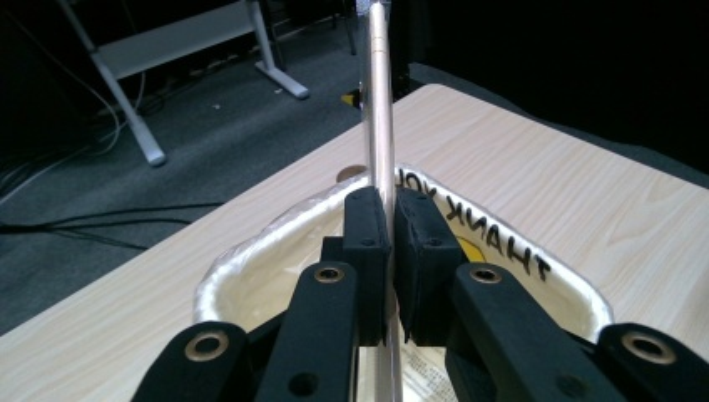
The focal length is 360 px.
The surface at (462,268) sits 3in from the camera.
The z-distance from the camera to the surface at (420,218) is 4in.
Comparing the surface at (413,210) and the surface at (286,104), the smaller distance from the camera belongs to the surface at (413,210).
